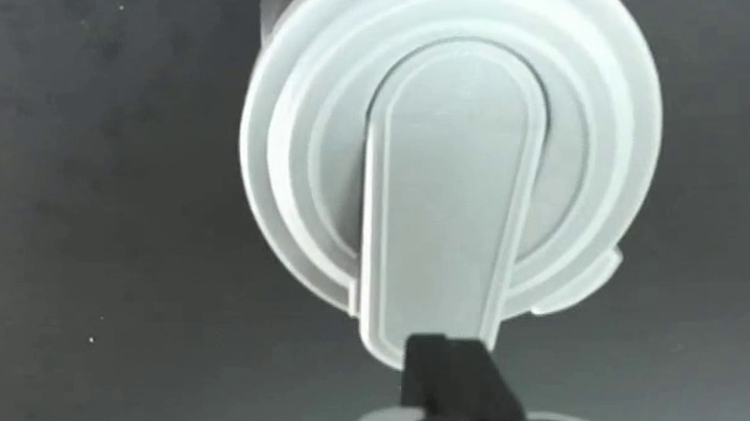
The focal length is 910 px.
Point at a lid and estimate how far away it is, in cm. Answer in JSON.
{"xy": [449, 135], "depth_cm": 18.6}
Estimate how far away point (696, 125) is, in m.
0.436
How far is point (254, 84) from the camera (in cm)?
18.8
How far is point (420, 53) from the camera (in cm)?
17.8
